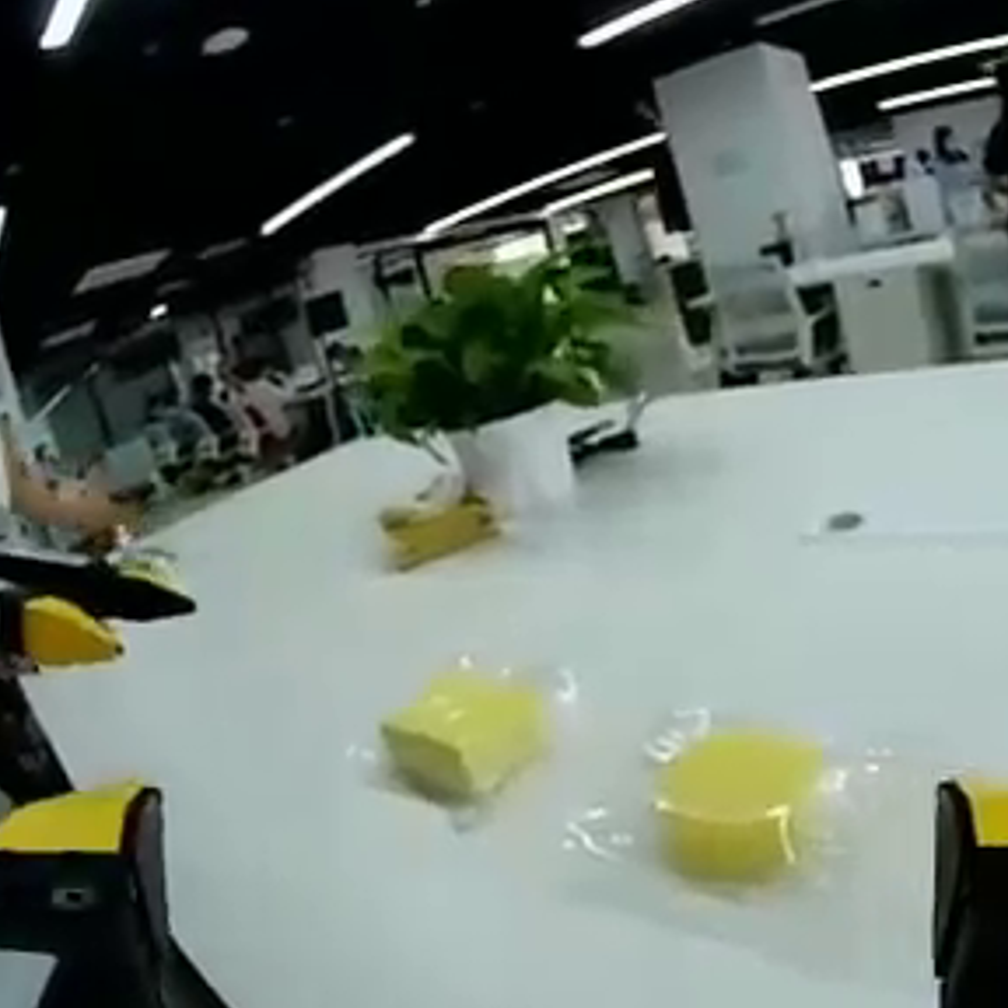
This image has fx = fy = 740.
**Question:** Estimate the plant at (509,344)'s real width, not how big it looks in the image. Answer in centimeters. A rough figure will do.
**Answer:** Something like 19 centimeters.

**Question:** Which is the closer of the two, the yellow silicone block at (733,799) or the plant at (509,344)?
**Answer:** The closer one is the yellow silicone block.

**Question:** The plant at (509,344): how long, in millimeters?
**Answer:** I make the plant at (509,344) about 355 millimeters.

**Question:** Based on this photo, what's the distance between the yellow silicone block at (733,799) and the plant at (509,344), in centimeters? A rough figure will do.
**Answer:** Roughly 67 centimeters in a straight line.

